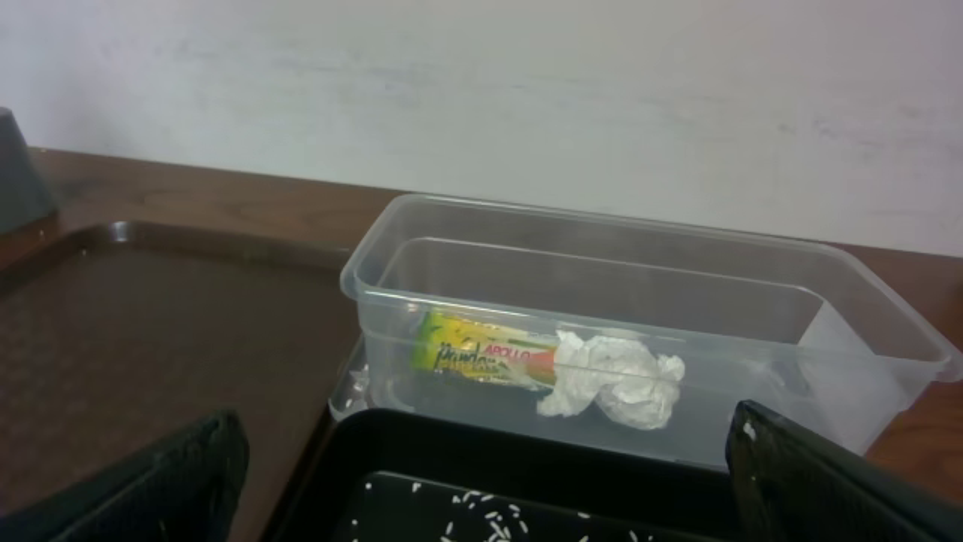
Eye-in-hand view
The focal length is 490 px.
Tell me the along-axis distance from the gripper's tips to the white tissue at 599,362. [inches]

5.6

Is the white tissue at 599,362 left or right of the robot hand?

right

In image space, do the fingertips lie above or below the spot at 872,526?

above

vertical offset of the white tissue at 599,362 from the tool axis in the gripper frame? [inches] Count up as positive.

-3.2

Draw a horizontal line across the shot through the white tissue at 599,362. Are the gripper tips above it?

no

